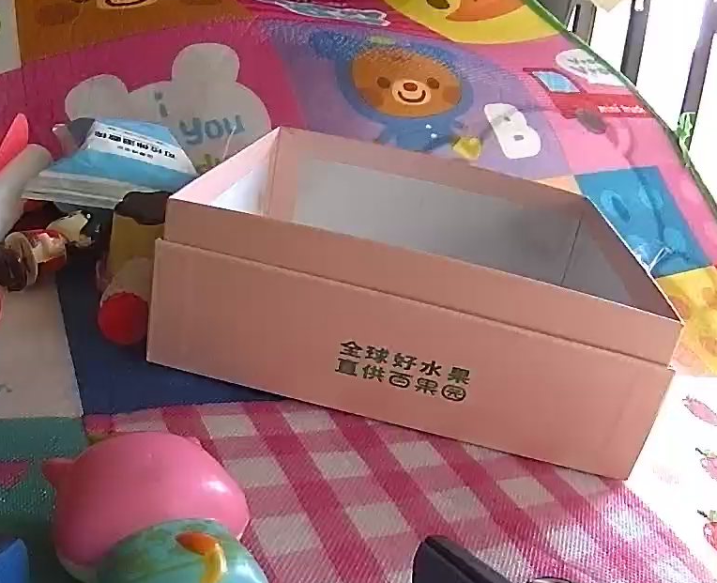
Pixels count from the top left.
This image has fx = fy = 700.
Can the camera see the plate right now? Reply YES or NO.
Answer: NO
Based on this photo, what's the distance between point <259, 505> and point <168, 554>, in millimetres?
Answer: 68 millimetres
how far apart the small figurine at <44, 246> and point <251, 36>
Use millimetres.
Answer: 294 millimetres
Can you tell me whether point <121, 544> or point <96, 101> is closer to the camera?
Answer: Point <121, 544>
